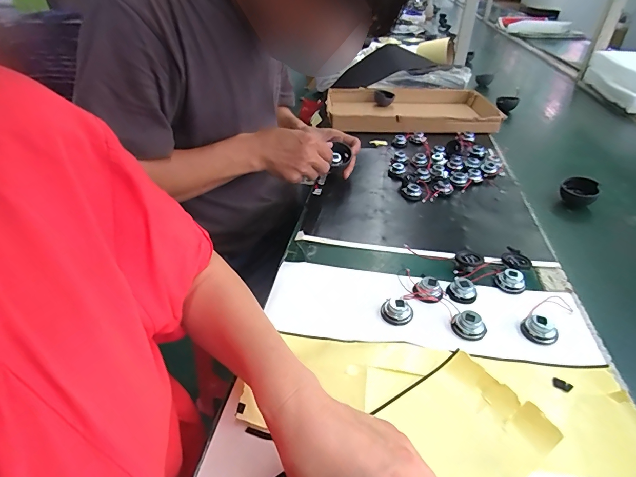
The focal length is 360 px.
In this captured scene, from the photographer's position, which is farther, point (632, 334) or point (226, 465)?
point (632, 334)

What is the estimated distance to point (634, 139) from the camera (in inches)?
39.67

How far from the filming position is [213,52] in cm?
54.8

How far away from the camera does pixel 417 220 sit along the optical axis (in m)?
0.61

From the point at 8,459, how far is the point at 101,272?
94 millimetres

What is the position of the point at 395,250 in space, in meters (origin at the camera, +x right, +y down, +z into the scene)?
(0.112, 0.017, 0.529)

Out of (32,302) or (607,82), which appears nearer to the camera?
(32,302)

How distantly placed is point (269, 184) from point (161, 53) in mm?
295

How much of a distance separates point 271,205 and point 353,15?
0.36 metres

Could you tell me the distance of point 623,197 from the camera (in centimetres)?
70.4

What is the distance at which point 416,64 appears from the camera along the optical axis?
1.29 metres

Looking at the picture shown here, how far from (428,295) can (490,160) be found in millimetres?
433

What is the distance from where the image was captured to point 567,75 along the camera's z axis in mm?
1535

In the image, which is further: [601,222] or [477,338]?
[601,222]

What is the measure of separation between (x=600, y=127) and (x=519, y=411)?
1.16m

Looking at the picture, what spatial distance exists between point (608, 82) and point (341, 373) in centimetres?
136.6

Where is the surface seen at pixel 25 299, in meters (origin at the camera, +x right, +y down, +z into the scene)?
(-0.135, 0.028, 0.168)

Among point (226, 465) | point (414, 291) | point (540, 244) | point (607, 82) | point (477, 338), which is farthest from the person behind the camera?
point (607, 82)

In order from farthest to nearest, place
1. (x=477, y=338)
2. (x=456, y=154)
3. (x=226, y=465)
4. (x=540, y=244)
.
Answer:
(x=456, y=154) > (x=540, y=244) > (x=477, y=338) > (x=226, y=465)

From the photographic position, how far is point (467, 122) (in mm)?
872

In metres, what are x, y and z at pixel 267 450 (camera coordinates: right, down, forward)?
(-0.043, 0.181, 0.311)

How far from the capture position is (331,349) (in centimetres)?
39.2

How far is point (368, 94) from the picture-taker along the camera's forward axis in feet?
3.63
